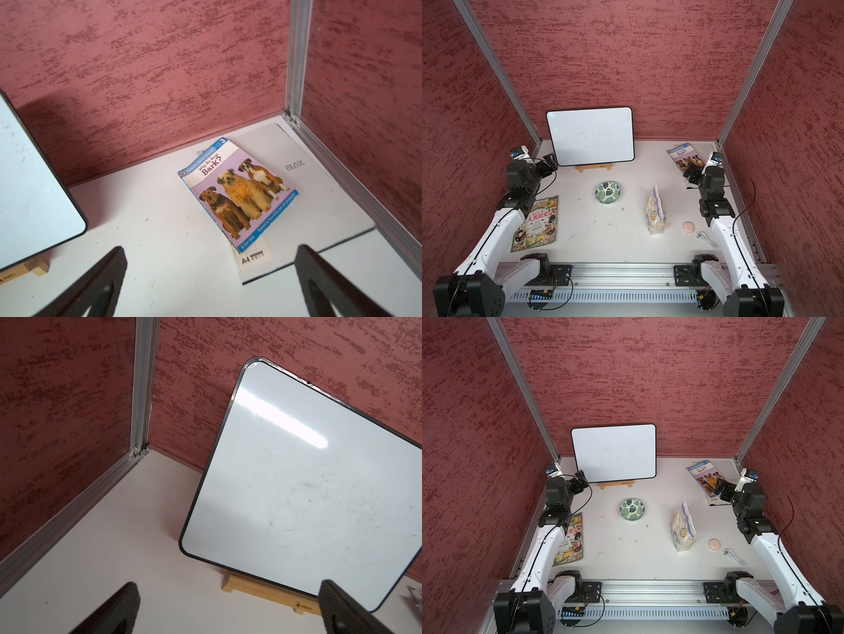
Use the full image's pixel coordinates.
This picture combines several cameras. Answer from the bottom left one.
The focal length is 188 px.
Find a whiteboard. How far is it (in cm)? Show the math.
Pixel: (322, 490)
Edge pixels: (270, 583), (362, 412)
Size in pixels = √((362 - 270)² + (583 - 412)²) = 194 px
Real size ≈ 29.7 cm
Distance = focal length × real size / size in pixels = 188 × 29.7 / 194 = 28.8 cm
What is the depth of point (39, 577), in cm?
26.4
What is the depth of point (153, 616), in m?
0.285
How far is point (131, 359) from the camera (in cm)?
39.2
